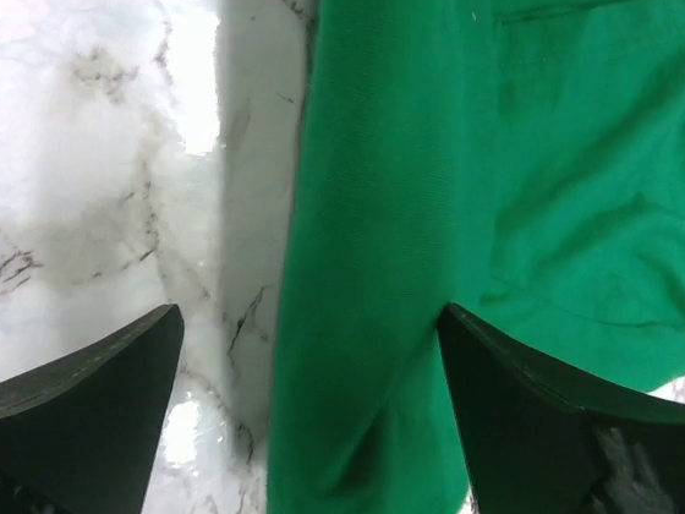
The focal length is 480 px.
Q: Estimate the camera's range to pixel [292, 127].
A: 16.2 cm
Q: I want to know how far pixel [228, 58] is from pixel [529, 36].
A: 11.5 cm
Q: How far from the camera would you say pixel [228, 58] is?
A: 15.0 cm
